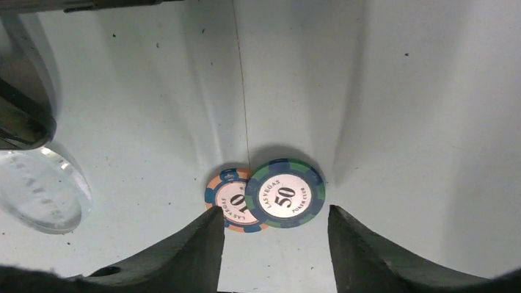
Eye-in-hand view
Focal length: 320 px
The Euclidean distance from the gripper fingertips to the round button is 5.5 inches.
